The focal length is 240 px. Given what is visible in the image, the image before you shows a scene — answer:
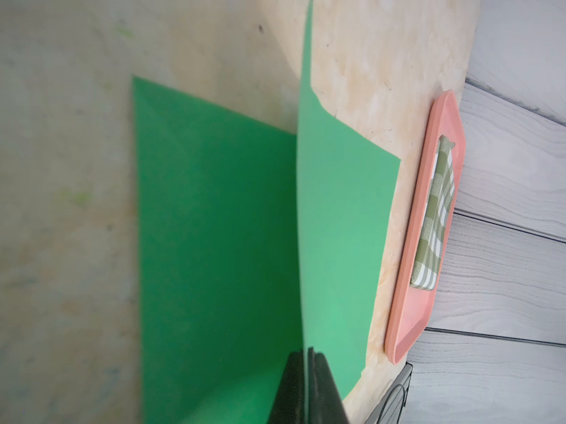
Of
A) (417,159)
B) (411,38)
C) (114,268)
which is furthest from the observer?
(417,159)

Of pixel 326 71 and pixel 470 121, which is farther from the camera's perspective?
pixel 470 121

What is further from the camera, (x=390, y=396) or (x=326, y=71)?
(x=390, y=396)

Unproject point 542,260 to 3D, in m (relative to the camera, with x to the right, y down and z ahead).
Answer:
(0.404, 0.070, 0.341)

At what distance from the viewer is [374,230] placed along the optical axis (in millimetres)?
189

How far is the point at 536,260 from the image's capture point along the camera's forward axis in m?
0.345

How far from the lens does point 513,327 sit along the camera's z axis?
0.354 metres

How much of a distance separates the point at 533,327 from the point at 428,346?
6.19 inches

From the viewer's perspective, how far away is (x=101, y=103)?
2.21 inches

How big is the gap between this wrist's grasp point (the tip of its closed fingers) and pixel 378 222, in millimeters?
132

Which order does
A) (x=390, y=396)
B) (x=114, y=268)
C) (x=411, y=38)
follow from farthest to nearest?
(x=390, y=396) > (x=411, y=38) > (x=114, y=268)

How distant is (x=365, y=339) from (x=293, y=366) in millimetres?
166

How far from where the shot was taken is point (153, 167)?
0.066 meters

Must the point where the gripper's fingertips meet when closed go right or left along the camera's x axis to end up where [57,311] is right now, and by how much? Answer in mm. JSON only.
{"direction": "left", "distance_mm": 57}

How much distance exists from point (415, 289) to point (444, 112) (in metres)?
0.199

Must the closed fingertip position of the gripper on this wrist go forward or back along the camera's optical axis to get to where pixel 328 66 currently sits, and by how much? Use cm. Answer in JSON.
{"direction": "forward", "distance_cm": 2.1}

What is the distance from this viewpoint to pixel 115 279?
0.207ft

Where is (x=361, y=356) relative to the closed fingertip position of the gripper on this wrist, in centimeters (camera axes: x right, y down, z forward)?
(6.7, 7.2, 11.9)

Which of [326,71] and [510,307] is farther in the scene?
[510,307]

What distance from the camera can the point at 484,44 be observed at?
1.290ft

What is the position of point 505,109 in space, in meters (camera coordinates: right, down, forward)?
(0.370, -0.160, 0.377)

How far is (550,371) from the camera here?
327mm

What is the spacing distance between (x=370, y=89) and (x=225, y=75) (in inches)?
4.29

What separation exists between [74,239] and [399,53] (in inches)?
8.29

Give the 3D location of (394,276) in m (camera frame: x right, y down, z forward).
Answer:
(0.127, 0.069, 0.260)

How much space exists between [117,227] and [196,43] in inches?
2.00

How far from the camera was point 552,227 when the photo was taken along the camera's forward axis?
337mm
